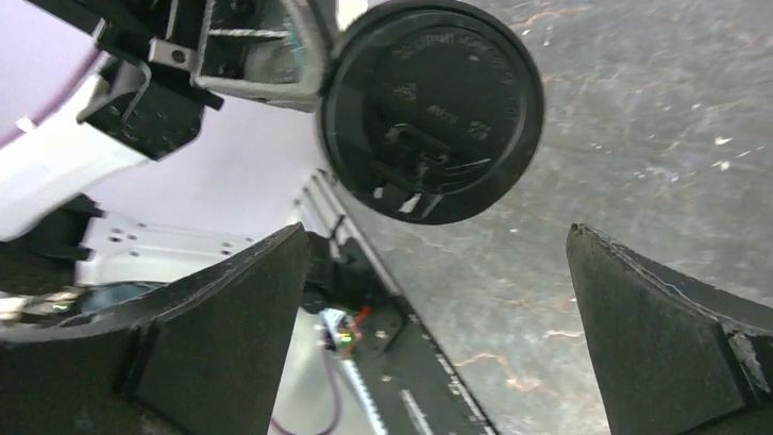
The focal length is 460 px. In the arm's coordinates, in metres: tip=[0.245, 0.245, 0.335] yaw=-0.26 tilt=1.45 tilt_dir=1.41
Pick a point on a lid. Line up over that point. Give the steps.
Lid: at (431, 123)
Spot straight below the gripper: (706, 359)
Gap right in the picture ≈ -0.001 m
Gap up in the picture ≈ 0.043 m
Picture right, in the arm's axes = (cos(yaw), sin(yaw)) = (cos(-0.26), sin(-0.26)) = (0.966, -0.257)
Picture up, in the arm's axes = (-sin(yaw), cos(yaw)) = (0.257, 0.966)
Move = gap right × picture right + gap up × picture up = -0.001 × (0.966, -0.257) + 0.043 × (0.257, 0.966) = (0.010, 0.042) m
New position = tip + move = (0.245, 0.245) + (0.010, 0.042) = (0.255, 0.287) m
Distance to move = √(0.010² + 0.042²) = 0.043 m
Lined up before moving (within 0.02 m)? 0.043 ≥ 0.02, so no
